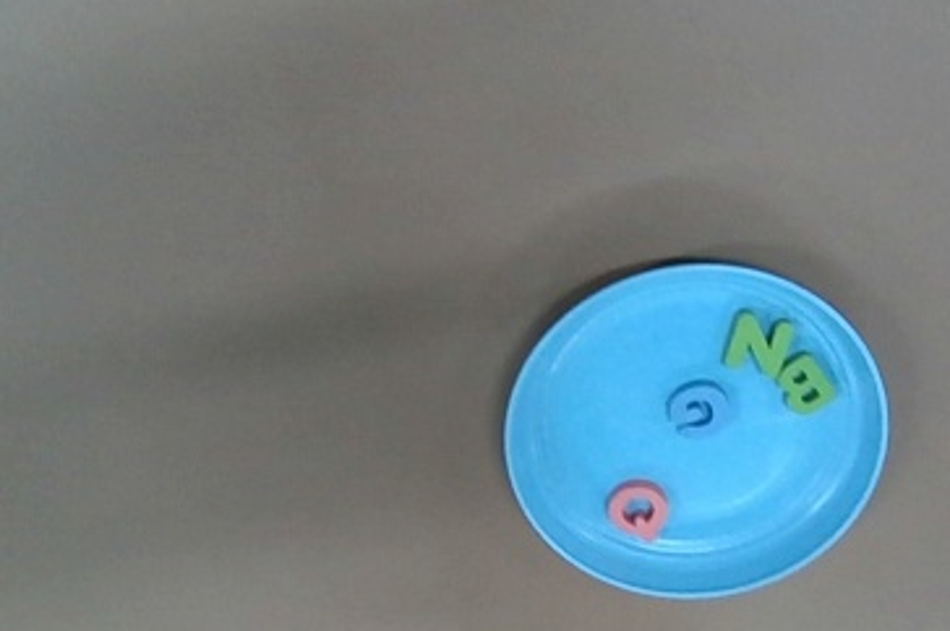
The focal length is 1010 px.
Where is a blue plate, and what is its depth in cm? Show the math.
Location: (698, 415)
Opposite edges: (507, 430), (886, 430)
Apparent span = 886 − 507 = 379 px
Real span ≈ 19.6 cm
Distance from the camera = focal length × real span / apparent span = 1010 × 19.6 / 379 = 52.2 cm
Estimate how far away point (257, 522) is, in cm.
57.3
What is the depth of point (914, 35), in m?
0.46
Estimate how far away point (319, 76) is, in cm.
46.7
